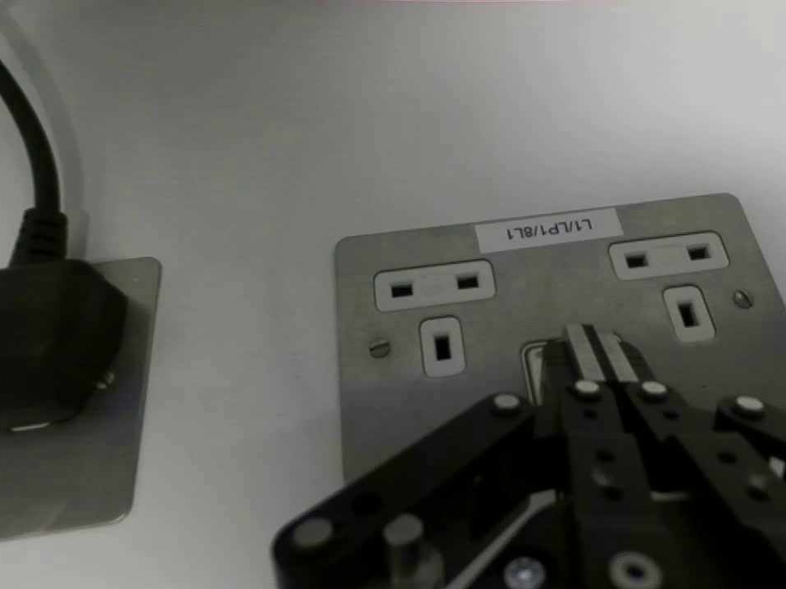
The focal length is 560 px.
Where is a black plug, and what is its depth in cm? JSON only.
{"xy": [39, 344], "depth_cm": 15.2}
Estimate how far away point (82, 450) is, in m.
0.165
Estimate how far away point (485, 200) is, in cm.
20.5
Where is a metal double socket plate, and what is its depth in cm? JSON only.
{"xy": [543, 298], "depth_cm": 18.7}
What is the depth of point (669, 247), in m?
0.197
